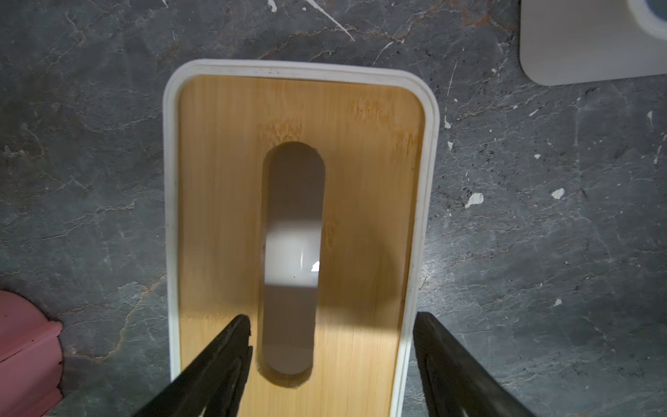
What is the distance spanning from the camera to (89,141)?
6.71 inches

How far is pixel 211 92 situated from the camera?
0.304 ft

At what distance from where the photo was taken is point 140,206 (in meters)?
0.173

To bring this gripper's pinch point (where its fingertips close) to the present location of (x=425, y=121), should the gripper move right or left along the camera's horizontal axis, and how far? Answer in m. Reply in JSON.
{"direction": "right", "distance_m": 0.037}

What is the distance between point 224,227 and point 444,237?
0.442 feet

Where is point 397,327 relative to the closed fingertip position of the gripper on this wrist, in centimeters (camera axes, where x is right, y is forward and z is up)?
(3.0, 1.3, -0.5)

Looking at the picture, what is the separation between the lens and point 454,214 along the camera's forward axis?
155mm

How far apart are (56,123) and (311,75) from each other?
8.28 inches

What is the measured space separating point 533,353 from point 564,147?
13.2 cm

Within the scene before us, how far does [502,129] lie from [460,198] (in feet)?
0.151

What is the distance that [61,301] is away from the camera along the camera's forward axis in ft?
0.628

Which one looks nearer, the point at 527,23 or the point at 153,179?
the point at 527,23

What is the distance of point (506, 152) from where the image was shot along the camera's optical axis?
5.78 inches

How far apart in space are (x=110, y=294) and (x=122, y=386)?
7.8 cm

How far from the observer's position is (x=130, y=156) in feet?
0.555

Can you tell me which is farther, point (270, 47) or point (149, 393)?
point (149, 393)

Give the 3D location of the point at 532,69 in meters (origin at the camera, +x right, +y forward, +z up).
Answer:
(0.120, 0.139, 0.073)

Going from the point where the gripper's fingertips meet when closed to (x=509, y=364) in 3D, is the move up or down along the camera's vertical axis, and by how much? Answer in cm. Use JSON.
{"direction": "down", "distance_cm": 5.9}

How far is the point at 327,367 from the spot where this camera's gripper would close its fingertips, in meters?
0.050

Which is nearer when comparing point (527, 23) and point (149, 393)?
point (527, 23)

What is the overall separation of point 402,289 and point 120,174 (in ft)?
0.678

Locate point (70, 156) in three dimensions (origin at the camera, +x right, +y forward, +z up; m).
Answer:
(-0.195, 0.173, 0.030)

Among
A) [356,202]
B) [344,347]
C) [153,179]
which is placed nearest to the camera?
[356,202]

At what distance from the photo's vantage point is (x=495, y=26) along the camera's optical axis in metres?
0.138

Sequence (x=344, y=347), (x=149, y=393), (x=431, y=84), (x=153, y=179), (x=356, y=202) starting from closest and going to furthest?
(x=356, y=202) < (x=344, y=347) < (x=431, y=84) < (x=153, y=179) < (x=149, y=393)

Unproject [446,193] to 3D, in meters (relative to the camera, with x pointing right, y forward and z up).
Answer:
(0.075, 0.153, 0.004)

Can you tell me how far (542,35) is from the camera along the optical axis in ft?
0.448
